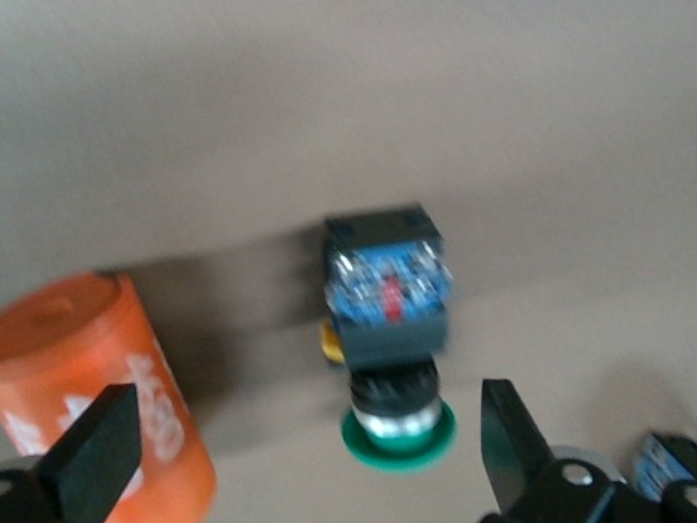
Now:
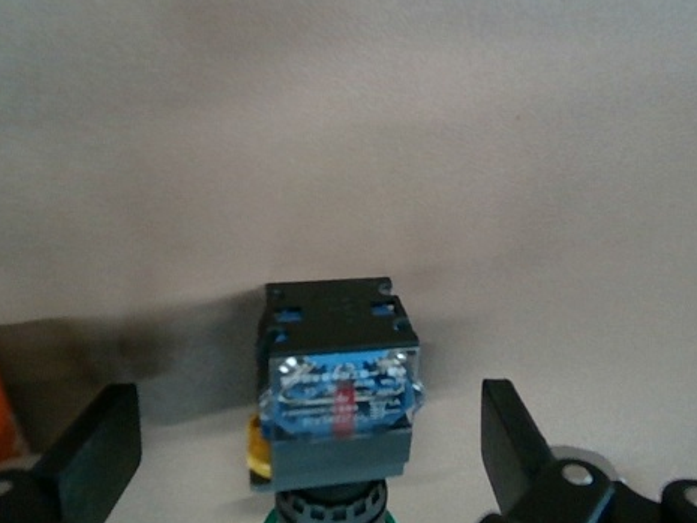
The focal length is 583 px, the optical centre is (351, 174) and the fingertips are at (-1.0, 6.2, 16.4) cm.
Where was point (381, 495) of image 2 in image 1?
[432, 374]
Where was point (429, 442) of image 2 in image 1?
[468, 338]
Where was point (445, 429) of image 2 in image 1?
[479, 328]
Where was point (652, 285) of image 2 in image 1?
[649, 195]
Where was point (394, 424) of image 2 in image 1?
[433, 309]
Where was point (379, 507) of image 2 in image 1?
[433, 385]
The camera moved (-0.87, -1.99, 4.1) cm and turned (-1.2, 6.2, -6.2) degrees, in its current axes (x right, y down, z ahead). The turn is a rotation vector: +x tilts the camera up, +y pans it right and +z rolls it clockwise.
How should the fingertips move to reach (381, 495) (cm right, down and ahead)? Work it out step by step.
In image 1: (432, 374)
Lens distortion: small
Without the rotation = (432, 374) rotated by (1.2, -6.2, 6.2) degrees = (347, 363)
Shift in y = 363 - 495 = -132 px
Pixels from centre = 363 - 174 = 189 px
Depth = (focal length * move down - pixels from centre * move ahead) / shift = (583 * (-1.99) - 189 * 4.1) / (-132) = (-1160.17 - 774.9) / (-132) = -1935.07 / (-132) = 14.7 cm
Right of the camera = (x - centre x) * depth / focal length = (381 - 351) * 14.7 / 583 = 0.8 cm
Down from the camera = (y - centre y) * depth / focal length = (495 - 174) * 14.7 / 583 = 8.1 cm
Offset = (right, down, depth) - fingertips = (0.8, 8.1, 14.7) - (-1.0, 6.2, 16.4) = (1.8, 1.9, -1.7) cm
Between the fingers? no
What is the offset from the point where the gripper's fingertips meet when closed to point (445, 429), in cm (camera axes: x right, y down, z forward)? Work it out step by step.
In image 1: (479, 328)
Lens distortion: small
Without the rotation = (479, 328) rotated by (1.2, -6.2, 6.2) degrees = (398, 322)
Shift in y = 322 - 429 = -107 px
Pixels from centre = 322 - 174 = 148 px
Depth = (focal length * move down - pixels from centre * move ahead) / shift = (583 * (-1.99) - 148 * 4.1) / (-107) = (-1160.17 - 606.8) / (-107) = -1766.97 / (-107) = 16.5 cm
Right of the camera = (x - centre x) * depth / focal length = (445 - 351) * 16.5 / 583 = 2.7 cm
Down from the camera = (y - centre y) * depth / focal length = (429 - 174) * 16.5 / 583 = 7.2 cm
Offset = (right, down, depth) - fingertips = (2.7, 7.2, 16.5) - (-1.0, 6.2, 16.4) = (3.7, 1.0, 0.1) cm
Between the fingers? maybe
